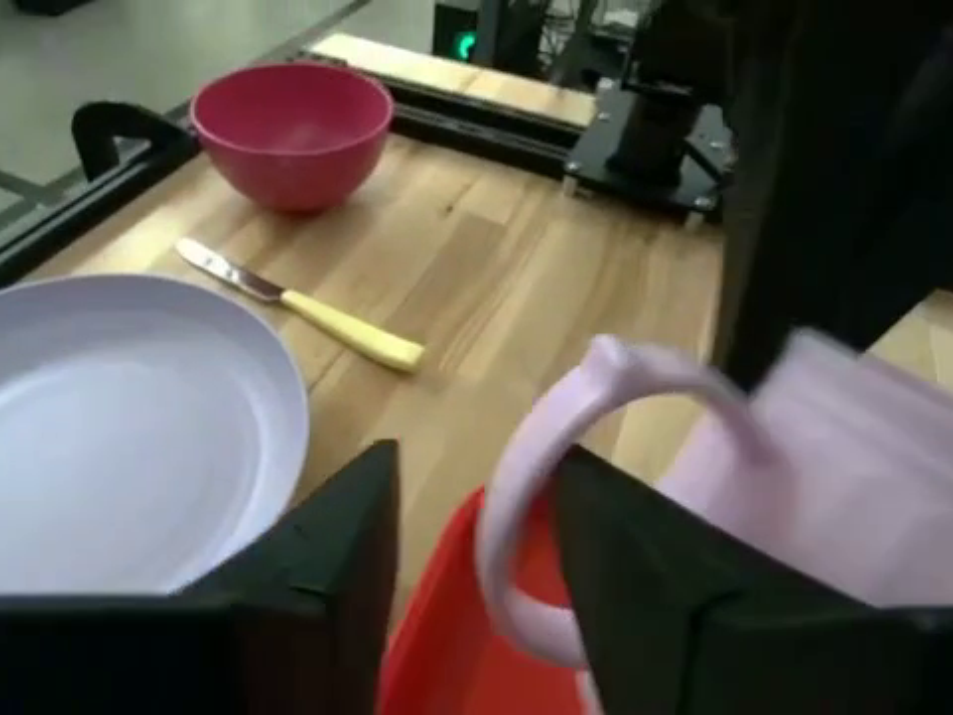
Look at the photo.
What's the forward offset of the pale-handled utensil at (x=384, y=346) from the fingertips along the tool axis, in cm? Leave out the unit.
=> 28.7
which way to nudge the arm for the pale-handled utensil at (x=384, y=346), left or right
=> left
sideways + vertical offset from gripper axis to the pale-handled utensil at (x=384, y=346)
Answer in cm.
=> left by 3.7; down by 7.3
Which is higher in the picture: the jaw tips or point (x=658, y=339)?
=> point (x=658, y=339)
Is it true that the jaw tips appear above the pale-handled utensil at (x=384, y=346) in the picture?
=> no
